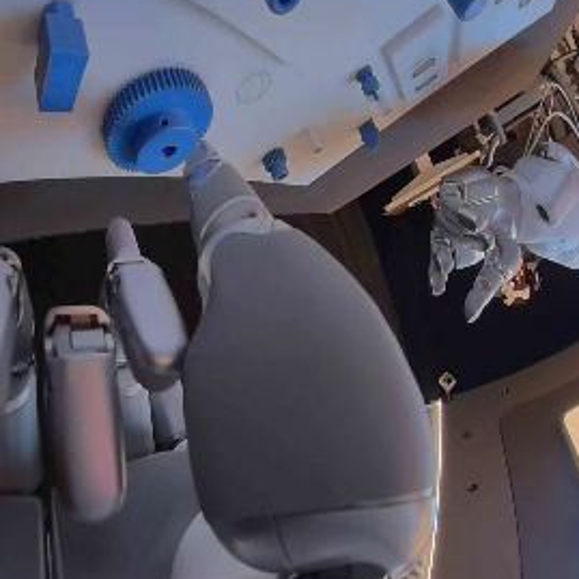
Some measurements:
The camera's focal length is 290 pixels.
Going straight from the spot at pixel (418,117) to the small blue block at (59,54) covers 43.6 cm.
The distance from the camera to the gear at (156,119) is 11.4 cm.
From the lens, the small blue block at (59,54) is about 5.1 cm away.
Measured from the camera, the closer of the spot at pixel (54,153) and the spot at pixel (438,330) is the spot at pixel (54,153).
The spot at pixel (119,1) appears at a camera distance of 6.8 cm.
Relative to the camera, the spot at pixel (242,151) sits at a depth of 22.5 cm.
From the camera, the spot at pixel (418,117) is more distant than the spot at pixel (343,5) by 25.9 cm.
